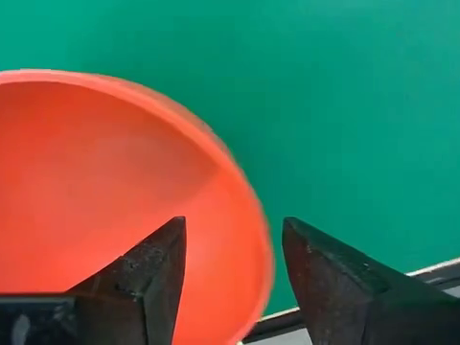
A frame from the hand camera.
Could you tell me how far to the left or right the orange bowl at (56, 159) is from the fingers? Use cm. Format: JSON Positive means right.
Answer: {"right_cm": -9.1}
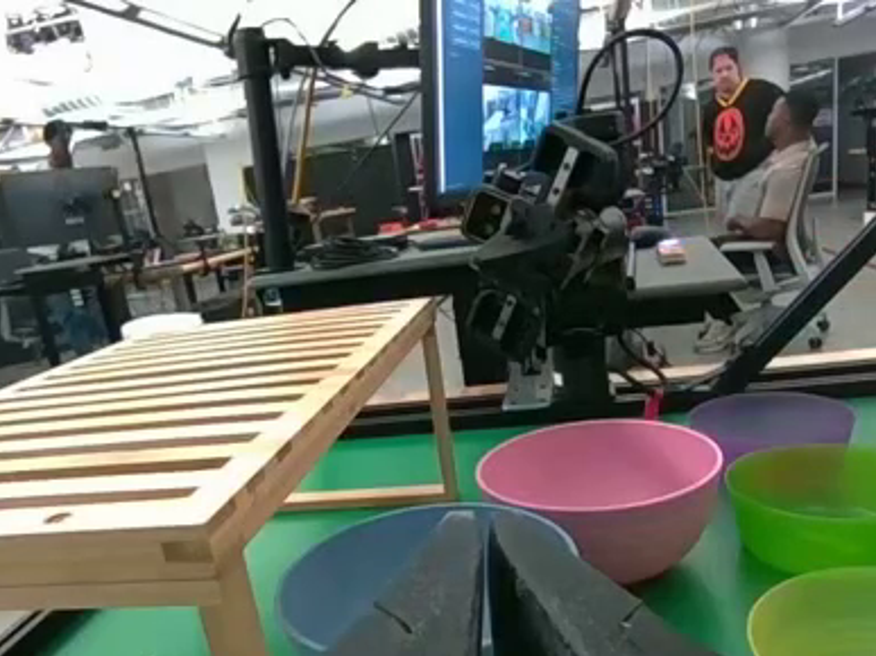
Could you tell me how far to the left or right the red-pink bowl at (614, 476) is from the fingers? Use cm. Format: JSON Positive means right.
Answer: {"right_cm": 13.1}
